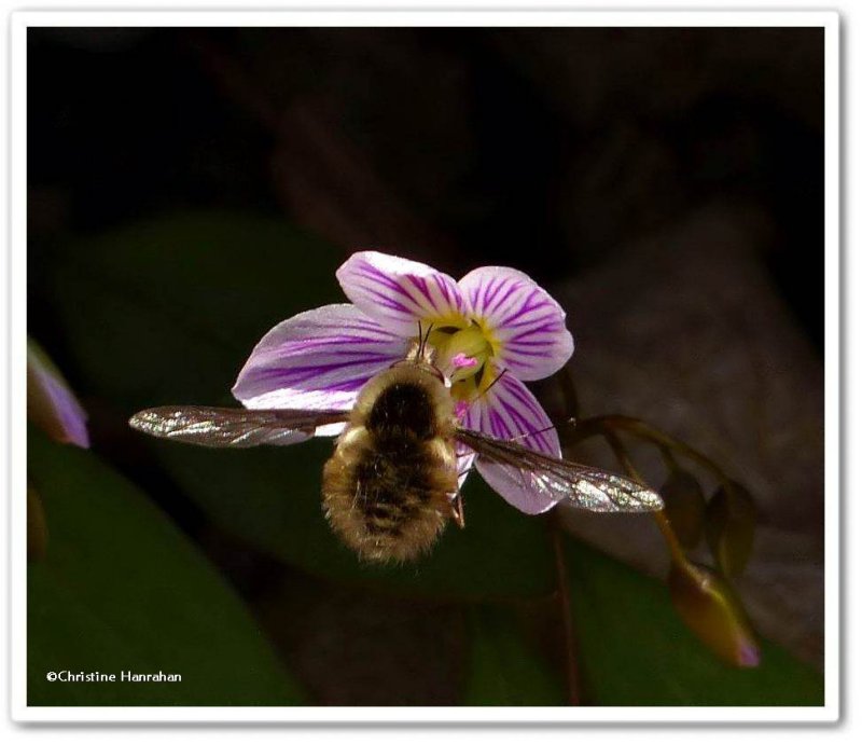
Depth reading at the blurred background leaf at (133,600)? Use cm.
9.8 cm.

Give an estimate of the overall length of the bee fly. Use cm.
2.2 cm.

Need depth of the dark green leaf at (200,349) from the camera. Use cm.
9.8 cm.

